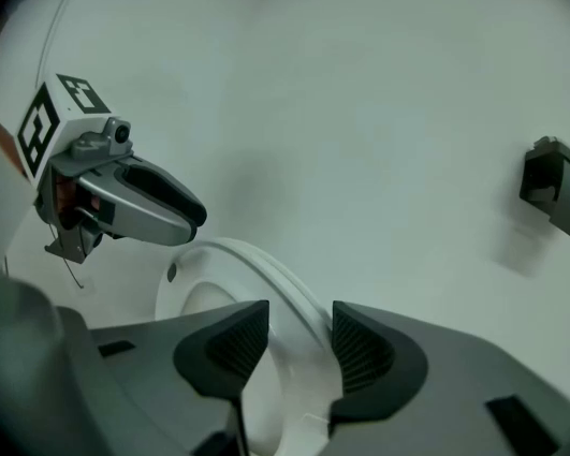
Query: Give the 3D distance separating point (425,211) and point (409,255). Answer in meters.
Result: 0.085 meters
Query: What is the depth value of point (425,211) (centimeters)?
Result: 22.5 centimeters
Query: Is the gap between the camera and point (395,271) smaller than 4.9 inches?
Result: No
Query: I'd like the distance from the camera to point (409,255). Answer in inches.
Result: 9.1 inches
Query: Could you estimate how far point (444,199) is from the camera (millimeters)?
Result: 214 millimeters
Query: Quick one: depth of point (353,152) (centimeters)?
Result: 27.7 centimeters
